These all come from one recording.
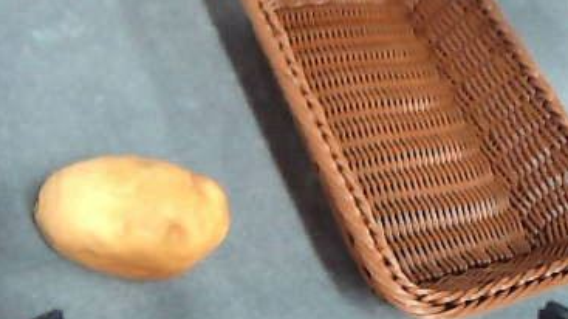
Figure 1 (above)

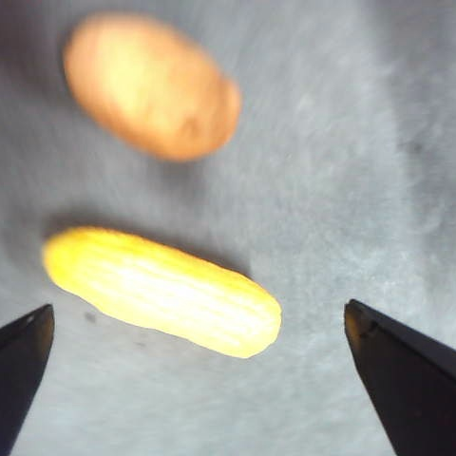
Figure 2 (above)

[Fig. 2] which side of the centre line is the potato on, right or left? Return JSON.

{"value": "left"}

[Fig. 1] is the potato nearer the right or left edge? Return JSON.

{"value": "left"}

